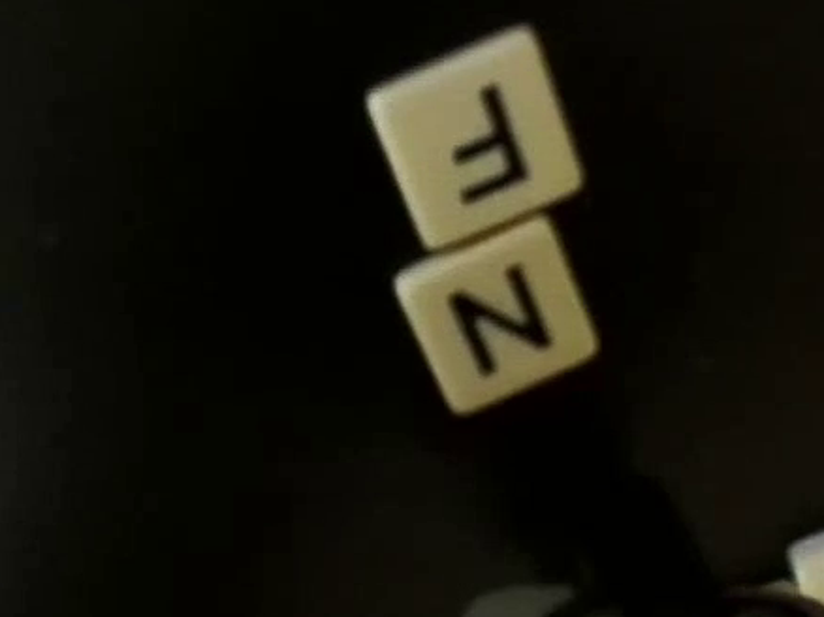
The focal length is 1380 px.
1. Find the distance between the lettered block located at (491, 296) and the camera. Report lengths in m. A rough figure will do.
Approx. 0.16 meters.
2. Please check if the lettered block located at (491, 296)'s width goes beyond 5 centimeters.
Nope.
